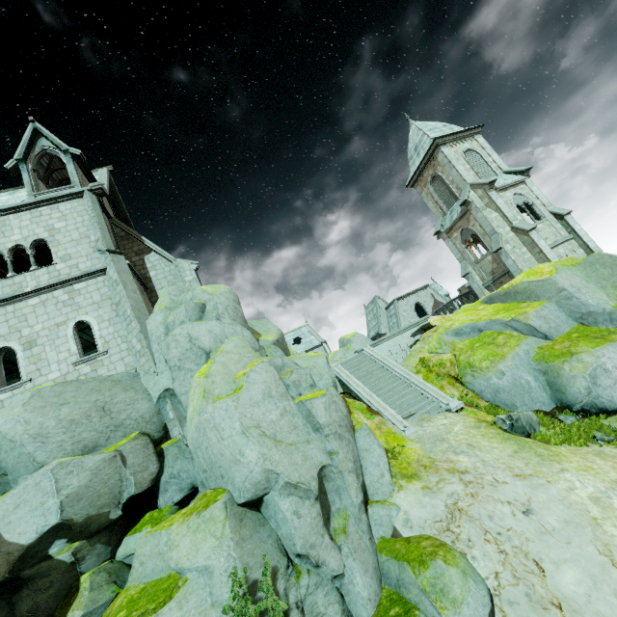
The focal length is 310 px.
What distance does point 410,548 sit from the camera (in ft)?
27.9

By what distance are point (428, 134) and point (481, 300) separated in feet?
55.5

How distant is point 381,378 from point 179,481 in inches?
440

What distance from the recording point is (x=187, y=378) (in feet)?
40.5

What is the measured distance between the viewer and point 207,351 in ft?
40.8

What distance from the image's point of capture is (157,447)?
1210 centimetres

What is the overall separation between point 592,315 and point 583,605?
531 inches

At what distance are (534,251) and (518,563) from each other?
71.9 feet

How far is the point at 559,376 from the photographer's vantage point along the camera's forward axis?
13844 mm

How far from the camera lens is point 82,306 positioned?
49.0 ft

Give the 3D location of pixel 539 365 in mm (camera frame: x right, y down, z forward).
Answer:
(10993, 2731, 14688)

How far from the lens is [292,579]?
757cm

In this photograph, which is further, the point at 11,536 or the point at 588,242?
the point at 588,242

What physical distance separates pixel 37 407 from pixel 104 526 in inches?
176

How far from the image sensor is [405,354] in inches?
812

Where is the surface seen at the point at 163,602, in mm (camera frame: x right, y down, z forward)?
(-3151, 6375, 6699)

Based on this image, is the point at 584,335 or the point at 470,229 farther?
the point at 470,229

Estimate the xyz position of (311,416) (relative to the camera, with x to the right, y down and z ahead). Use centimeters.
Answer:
(11, 346, 985)

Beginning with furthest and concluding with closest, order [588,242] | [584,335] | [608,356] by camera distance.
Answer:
[588,242] > [584,335] > [608,356]

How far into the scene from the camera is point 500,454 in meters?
11.1

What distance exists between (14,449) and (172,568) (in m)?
6.57

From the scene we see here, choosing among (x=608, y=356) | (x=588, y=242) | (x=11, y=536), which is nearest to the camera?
(x=11, y=536)

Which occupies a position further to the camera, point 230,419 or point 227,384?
point 227,384
